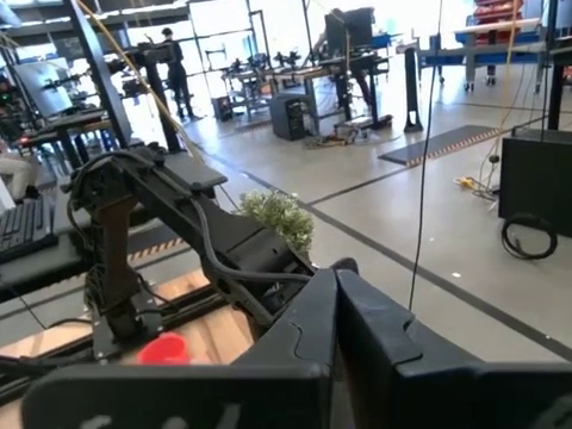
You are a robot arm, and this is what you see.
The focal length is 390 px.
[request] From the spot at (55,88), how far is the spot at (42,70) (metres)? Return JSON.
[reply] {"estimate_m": 0.177}
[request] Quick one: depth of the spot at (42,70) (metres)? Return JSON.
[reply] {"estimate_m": 3.657}
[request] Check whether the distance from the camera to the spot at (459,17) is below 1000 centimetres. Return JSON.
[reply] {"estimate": true}
